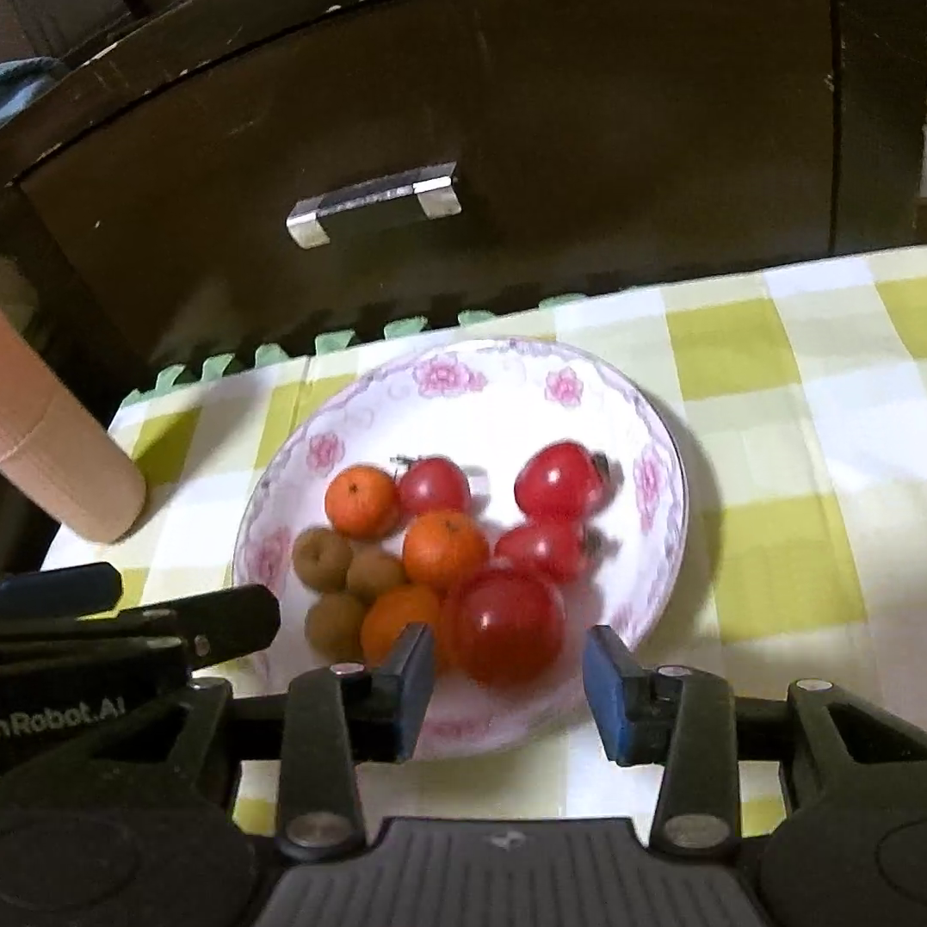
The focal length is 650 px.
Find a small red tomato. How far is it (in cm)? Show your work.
Location: (565, 481)
Opposite edges: (516, 481), (609, 481)
Span in the image = 609 - 516 = 93 px
Physical span ≈ 3.5 cm
Distance = focal length * physical span / span in the image = 650 * 3.5 / 93 = 24.5 cm
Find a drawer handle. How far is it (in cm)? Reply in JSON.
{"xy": [417, 194], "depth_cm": 27.3}
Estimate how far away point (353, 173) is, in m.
0.283
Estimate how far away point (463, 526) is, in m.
0.237
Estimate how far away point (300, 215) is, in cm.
28.8
